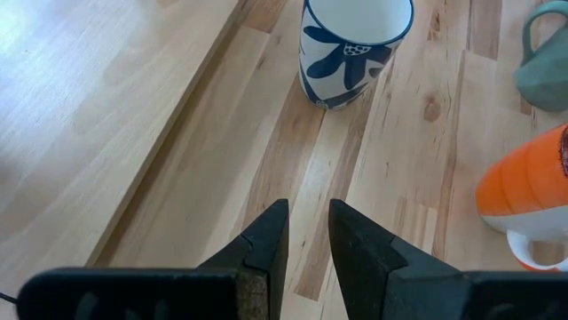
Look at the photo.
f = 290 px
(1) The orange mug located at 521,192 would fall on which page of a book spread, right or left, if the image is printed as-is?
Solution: Right.
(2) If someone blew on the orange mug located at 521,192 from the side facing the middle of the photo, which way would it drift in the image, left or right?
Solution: Right.
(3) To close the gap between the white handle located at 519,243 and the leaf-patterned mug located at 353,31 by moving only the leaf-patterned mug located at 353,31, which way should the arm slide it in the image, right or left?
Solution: Right.
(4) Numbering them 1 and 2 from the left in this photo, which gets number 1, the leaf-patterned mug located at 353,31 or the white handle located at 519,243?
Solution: The leaf-patterned mug.
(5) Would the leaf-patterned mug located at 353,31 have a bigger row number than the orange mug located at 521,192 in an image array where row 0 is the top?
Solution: No.
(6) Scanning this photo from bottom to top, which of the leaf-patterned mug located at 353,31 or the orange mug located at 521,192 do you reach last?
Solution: The leaf-patterned mug.
